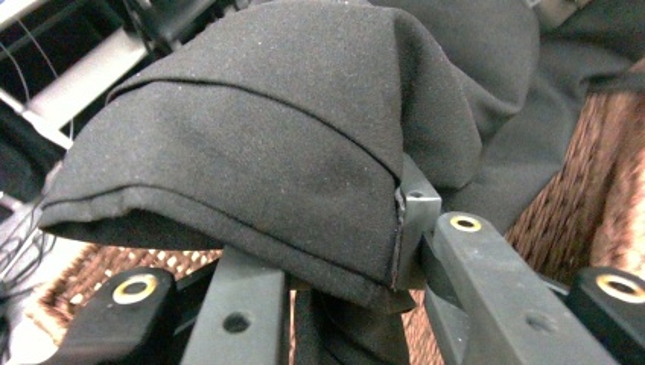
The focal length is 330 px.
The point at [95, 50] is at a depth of 1.58 m.
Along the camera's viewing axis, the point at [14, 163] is 1.54 m out.
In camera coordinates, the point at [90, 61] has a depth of 1.56 m.
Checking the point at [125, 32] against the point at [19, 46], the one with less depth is the point at [19, 46].
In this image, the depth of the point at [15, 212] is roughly 1.58 m.
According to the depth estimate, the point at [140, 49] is 1.67 m from the camera.
